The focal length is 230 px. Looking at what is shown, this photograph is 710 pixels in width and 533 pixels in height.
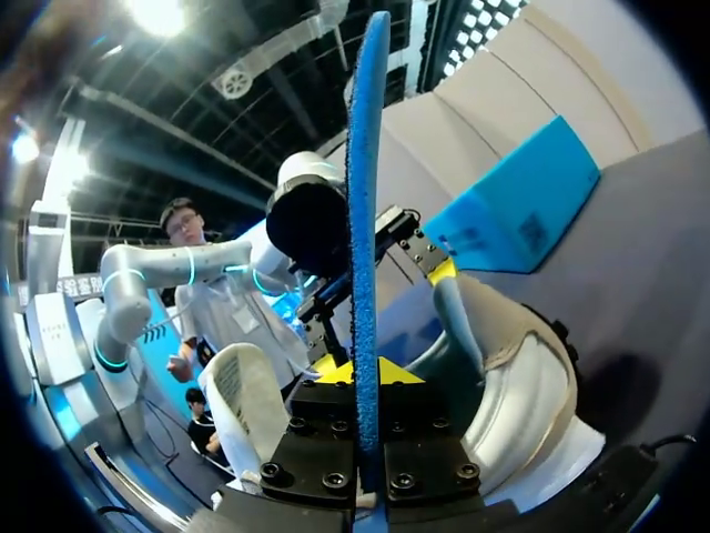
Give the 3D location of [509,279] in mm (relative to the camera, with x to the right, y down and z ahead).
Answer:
(205, 9, 303)

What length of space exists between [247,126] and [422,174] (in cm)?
450.7

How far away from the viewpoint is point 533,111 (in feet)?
4.413

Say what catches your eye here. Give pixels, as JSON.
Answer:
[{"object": "insole", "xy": [366, 189]}, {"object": "sneaker", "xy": [505, 360]}]

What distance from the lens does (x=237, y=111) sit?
3.342 meters

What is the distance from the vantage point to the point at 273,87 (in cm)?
333.0

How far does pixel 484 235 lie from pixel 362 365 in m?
0.321

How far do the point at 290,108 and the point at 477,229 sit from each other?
221.85 inches

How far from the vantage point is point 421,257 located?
19.7 cm

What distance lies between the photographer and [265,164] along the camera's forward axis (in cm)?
517.7

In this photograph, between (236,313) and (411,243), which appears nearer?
(411,243)

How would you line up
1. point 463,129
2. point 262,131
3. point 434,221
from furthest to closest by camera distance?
point 262,131 → point 463,129 → point 434,221

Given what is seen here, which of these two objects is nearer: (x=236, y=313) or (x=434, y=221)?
(x=434, y=221)

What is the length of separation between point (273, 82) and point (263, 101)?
0.481 metres

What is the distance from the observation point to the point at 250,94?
10.406ft

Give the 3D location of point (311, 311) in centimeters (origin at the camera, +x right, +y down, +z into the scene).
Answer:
(-6.0, 3.8, 22.7)

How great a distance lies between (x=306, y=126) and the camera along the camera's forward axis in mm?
4894

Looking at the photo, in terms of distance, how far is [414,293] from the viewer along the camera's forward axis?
0.715 metres
